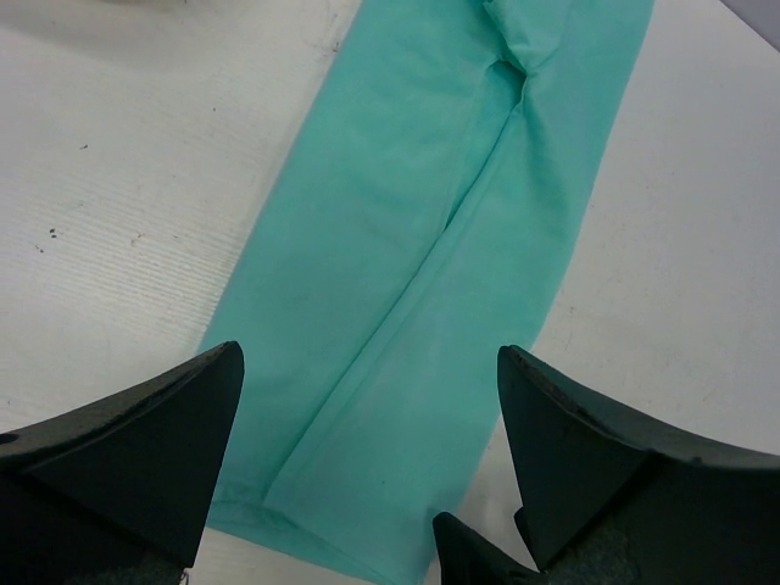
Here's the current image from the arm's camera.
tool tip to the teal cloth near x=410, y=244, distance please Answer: Distance from the fingertips to the teal cloth: 7.6 inches.
